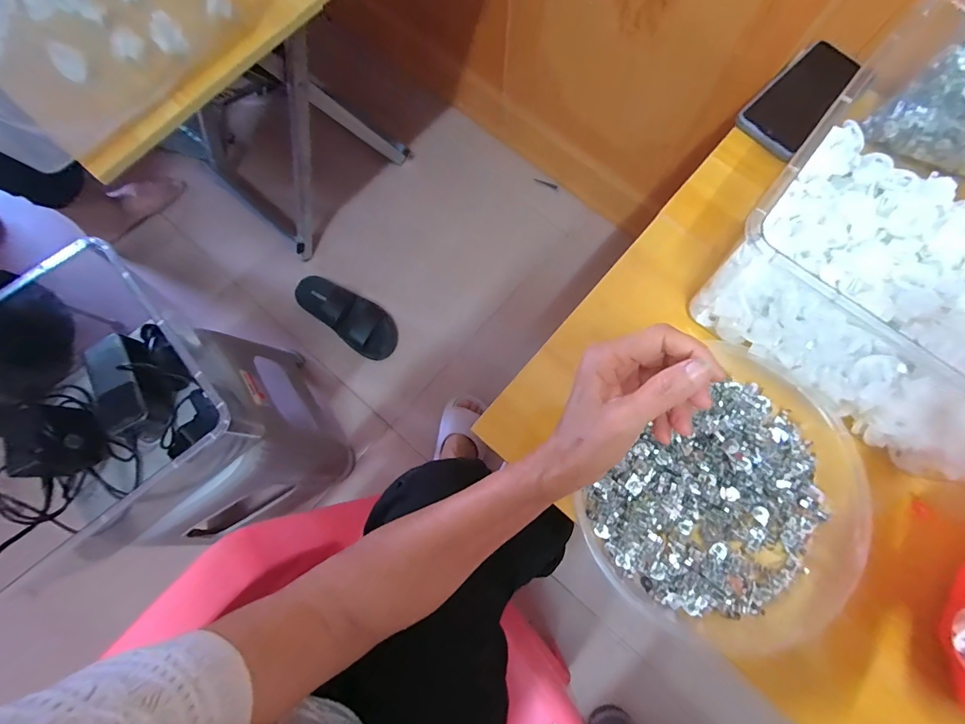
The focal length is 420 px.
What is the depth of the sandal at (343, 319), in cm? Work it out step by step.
Edge pixels: (302, 279), (393, 352)
Physical size ≈ 25.4 cm
Size in pixels = √((393 − 302)² + (352 − 279)²) = 117 px
Depth = focal length × physical size ÷ size in pixels = 420 × 25.4 ÷ 117 = 91.2 cm
